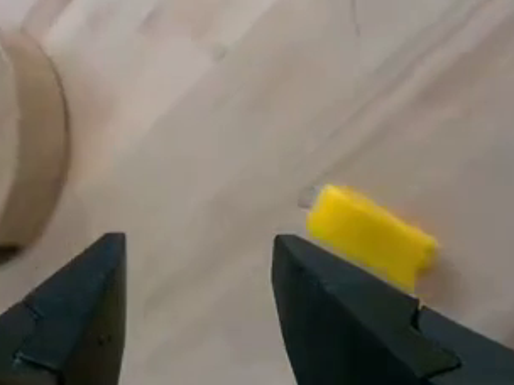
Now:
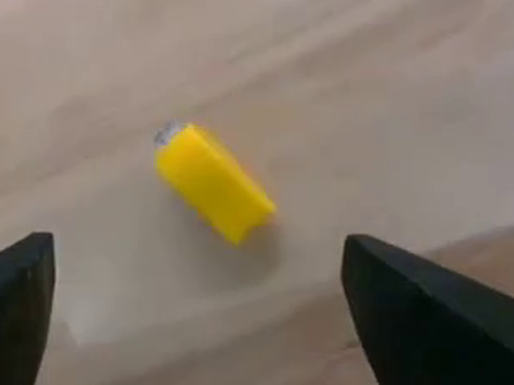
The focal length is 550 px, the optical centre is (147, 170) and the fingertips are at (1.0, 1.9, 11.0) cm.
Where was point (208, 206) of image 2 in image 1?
[368, 256]
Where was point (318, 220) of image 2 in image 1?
[482, 248]
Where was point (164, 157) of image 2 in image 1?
[314, 220]
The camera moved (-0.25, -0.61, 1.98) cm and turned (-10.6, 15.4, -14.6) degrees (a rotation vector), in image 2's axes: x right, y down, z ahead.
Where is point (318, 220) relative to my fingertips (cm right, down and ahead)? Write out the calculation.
Match in image 1: (482, 248)
Lens distortion: small, but the parallax is too slight for a reliable depth
Depth by eye ≈ 17.6 cm
Right of the camera = (x − centre x) × depth ÷ focal length = (318 − 147) × 17.6 ÷ 550 = 5.5 cm
Down from the camera = (y − centre y) × depth ÷ focal length = (220 − 170) × 17.6 ÷ 550 = 1.6 cm
Offset = (right, down, depth) − fingertips = (5.5, 1.6, 17.6) − (1.0, 1.9, 11.0) = (4.5, -0.3, 6.6) cm
Between the fingers? no
